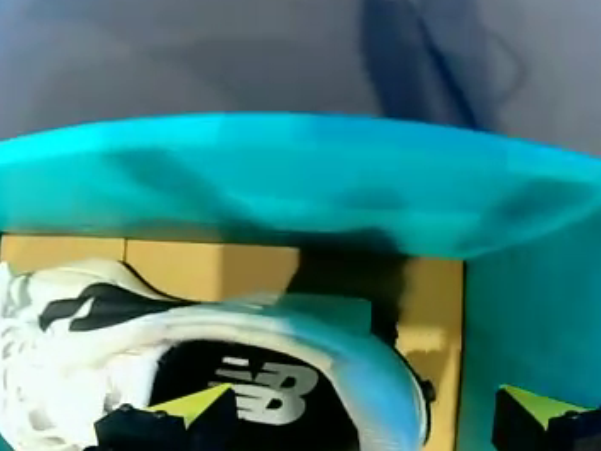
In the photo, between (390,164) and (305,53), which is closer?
(390,164)

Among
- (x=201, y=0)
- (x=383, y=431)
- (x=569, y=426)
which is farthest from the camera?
(x=201, y=0)

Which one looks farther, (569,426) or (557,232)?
(557,232)

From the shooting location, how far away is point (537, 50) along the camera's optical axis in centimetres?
23.4

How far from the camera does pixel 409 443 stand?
0.247 feet

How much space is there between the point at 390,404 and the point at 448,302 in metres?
0.131

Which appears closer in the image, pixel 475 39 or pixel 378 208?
pixel 378 208

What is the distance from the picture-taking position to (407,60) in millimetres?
235

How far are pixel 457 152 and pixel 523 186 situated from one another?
0.025 metres

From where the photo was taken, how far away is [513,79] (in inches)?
9.00

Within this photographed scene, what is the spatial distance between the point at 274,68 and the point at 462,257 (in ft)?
0.585

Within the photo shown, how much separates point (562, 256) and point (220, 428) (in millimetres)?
126

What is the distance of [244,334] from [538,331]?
0.110 meters

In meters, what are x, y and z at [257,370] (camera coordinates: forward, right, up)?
(0.154, -0.021, -0.065)

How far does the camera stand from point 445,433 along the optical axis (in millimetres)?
178

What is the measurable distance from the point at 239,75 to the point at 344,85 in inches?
2.96

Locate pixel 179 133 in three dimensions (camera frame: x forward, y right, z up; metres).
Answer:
(0.078, -0.028, 0.021)

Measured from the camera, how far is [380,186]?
95mm

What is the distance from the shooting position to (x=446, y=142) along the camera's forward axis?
0.240ft

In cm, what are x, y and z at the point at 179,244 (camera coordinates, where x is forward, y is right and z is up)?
(21.4, -7.5, -1.0)

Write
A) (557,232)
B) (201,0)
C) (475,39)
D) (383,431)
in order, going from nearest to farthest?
(383,431), (557,232), (475,39), (201,0)

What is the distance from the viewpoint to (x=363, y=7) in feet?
0.813

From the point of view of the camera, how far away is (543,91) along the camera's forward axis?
0.225m
